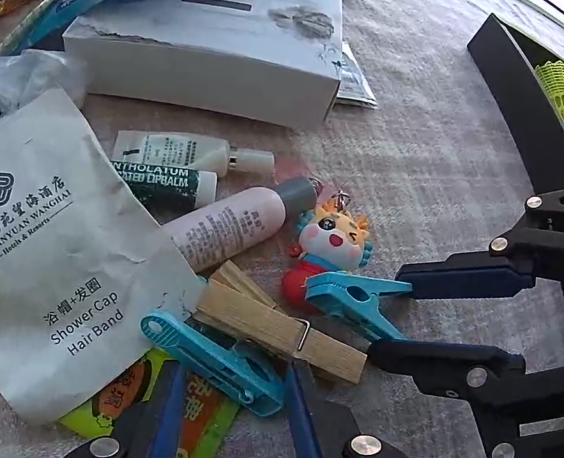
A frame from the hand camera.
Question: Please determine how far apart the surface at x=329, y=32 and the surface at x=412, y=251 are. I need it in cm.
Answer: 10.9 cm

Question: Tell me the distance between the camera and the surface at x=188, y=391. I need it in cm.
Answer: 12.0 cm

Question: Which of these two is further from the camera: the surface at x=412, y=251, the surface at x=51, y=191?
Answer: the surface at x=412, y=251

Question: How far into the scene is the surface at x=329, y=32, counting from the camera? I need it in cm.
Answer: 16.3 cm

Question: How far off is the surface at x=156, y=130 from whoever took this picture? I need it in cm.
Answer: 16.7 cm

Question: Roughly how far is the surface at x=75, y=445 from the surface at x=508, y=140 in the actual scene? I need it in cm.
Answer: 32.3 cm

